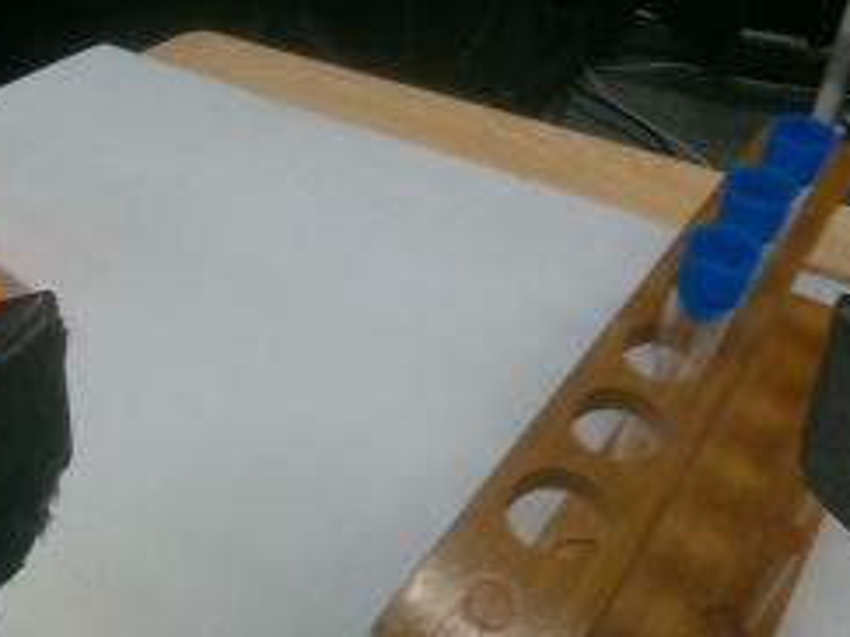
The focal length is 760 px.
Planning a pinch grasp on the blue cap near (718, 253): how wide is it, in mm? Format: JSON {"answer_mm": 14}
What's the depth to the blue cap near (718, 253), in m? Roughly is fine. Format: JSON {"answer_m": 0.17}
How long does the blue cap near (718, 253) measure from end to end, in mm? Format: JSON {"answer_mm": 22}
